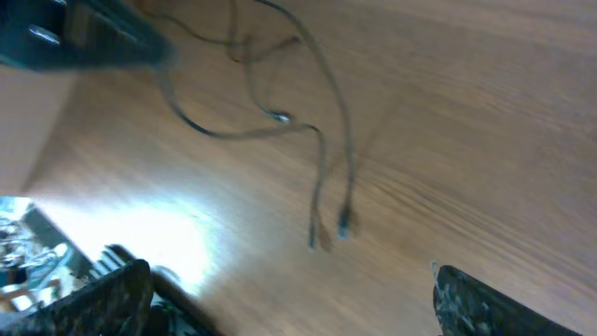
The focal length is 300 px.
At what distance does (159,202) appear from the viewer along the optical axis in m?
0.576

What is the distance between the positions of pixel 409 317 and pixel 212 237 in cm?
32.8

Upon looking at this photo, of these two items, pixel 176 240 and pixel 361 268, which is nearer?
pixel 361 268

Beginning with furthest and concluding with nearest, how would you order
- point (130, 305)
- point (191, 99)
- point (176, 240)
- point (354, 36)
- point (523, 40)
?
point (191, 99) > point (176, 240) > point (354, 36) > point (523, 40) > point (130, 305)

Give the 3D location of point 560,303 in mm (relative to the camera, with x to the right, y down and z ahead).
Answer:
(301, 155, 342)

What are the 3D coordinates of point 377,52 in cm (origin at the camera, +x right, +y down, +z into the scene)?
(12.9, -18.1, 47.7)

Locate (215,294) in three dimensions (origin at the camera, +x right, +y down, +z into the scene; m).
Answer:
(-0.132, 0.211, 0.500)

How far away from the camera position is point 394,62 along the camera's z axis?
464 millimetres

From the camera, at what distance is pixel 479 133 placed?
404 millimetres

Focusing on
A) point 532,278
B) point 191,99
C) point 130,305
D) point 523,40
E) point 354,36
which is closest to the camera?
point 130,305

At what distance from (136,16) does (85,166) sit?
62.3cm

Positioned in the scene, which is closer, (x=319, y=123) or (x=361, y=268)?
(x=361, y=268)

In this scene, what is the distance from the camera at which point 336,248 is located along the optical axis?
0.443m

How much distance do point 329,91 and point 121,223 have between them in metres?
0.479

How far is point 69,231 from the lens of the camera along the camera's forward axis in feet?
2.136

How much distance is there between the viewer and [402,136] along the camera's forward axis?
43.9 cm

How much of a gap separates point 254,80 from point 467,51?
0.344m

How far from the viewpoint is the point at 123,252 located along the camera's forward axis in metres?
0.586

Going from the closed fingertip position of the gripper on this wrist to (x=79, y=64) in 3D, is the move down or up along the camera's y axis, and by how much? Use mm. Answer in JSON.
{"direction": "up", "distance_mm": 92}

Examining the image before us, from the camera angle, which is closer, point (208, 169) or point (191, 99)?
point (208, 169)

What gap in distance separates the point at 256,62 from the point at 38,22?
42.3cm

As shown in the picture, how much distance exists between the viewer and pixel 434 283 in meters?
0.390

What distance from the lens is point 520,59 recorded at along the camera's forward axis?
0.403m

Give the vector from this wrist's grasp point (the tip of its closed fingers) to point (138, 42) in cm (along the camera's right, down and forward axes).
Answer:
(-9.7, -11.2, 9.0)

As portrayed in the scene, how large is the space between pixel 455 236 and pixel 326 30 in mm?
382

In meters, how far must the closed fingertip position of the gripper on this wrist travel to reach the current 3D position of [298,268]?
0.382

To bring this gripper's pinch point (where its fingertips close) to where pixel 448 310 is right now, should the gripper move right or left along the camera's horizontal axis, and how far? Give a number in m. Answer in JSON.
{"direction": "right", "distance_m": 0.044}
